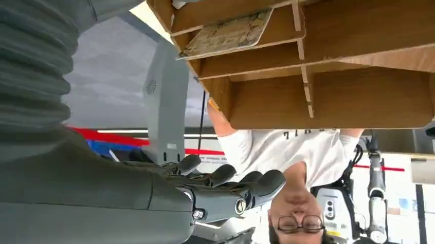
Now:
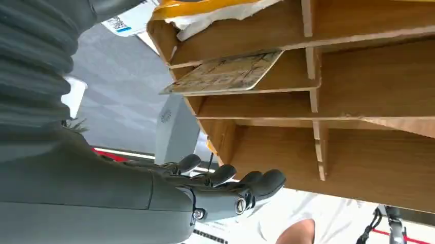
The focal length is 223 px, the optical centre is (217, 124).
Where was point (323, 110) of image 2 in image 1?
[308, 57]
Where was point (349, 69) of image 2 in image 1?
[328, 18]
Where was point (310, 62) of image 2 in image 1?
[296, 16]
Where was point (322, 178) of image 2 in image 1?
[311, 115]
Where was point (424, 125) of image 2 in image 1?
[390, 58]
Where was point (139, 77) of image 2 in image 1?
[115, 51]
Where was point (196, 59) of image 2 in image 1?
[195, 25]
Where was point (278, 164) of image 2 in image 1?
[273, 111]
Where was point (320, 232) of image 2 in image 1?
[311, 171]
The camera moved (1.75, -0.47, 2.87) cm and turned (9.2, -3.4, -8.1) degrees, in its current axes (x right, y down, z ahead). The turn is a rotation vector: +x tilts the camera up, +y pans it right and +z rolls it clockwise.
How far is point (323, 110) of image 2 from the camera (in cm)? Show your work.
Same point in image 1: (308, 57)
Lens distortion: small
With the camera's turn undone = (308, 57) rotated by (-9.2, 3.4, 8.1) degrees = (327, 107)
Parallax in x = 327 − 323 = 4 px, too small to triangulate
Estimated depth ≈ 14.6 cm
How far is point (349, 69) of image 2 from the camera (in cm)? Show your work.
Same point in image 1: (328, 18)
Lens distortion: small
With the camera's turn undone = (328, 18) rotated by (-9.2, 3.4, 8.1) degrees = (349, 73)
Parallax in y = 73 − 69 = 4 px, too small to triangulate
Estimated depth ≈ 14.9 cm
